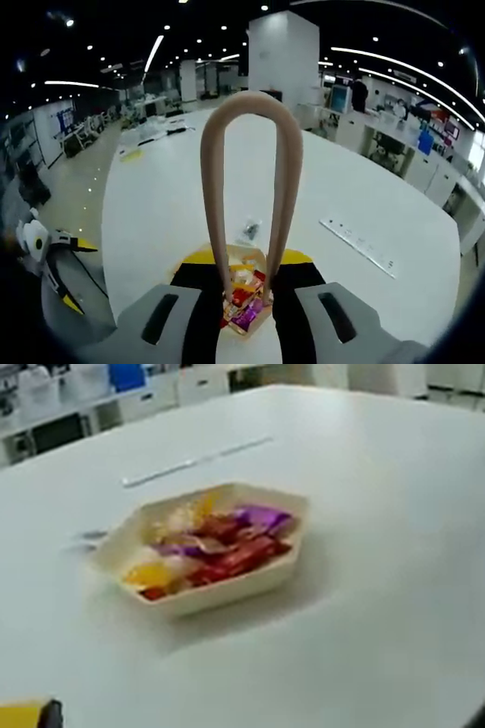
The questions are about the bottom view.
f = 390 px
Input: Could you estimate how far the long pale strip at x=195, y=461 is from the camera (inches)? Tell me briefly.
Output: Approximately 26.0 in.
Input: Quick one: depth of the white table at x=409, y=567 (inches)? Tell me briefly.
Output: About 12.4 in.
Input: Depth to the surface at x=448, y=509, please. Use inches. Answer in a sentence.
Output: The camera is 15.3 in from the surface at x=448, y=509.
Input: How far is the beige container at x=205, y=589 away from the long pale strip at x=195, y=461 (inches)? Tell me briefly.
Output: Somewhere around 16.2 in.
